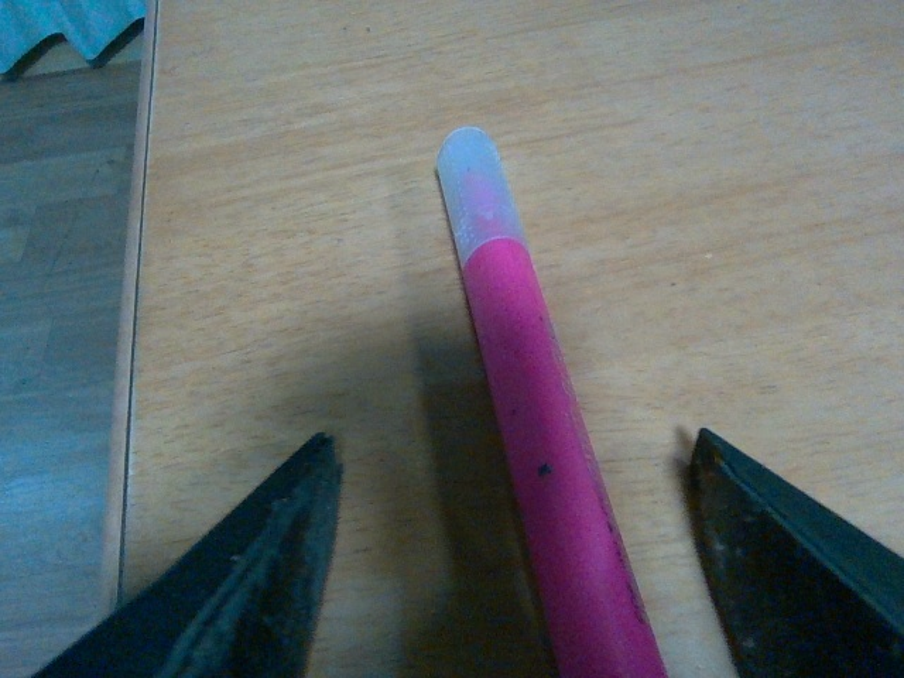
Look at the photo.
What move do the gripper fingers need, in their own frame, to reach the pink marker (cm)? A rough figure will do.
1 right; 1 down; 3 back
